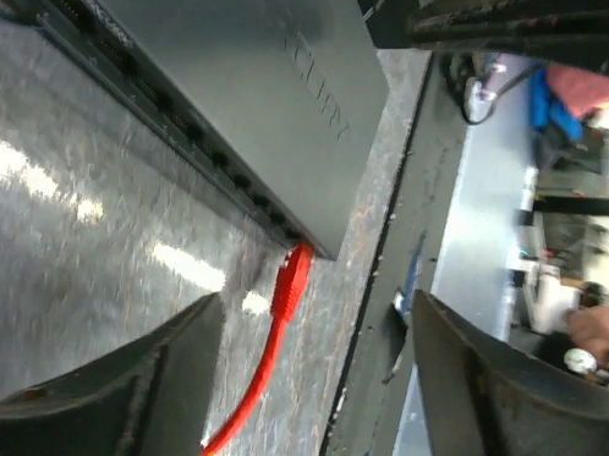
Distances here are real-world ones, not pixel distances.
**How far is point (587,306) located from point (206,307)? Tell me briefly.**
distance from point (587,306) to point (206,307) is roughly 1028 millimeters

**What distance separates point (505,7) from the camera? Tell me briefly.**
Point (505,7) lies at roughly 161 millimeters from the camera.

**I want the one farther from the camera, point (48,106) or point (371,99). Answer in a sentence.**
Of point (48,106) and point (371,99), the more distant from the viewpoint is point (371,99).

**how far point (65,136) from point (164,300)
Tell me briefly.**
The distance separating point (65,136) and point (164,300) is roughly 64 millimeters.

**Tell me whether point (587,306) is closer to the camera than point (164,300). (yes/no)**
no

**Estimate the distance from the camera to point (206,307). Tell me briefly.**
Point (206,307) has a depth from the camera of 128 millimeters.

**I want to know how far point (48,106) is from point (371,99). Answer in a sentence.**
Taking depth into account, point (48,106) and point (371,99) are 148 millimeters apart.

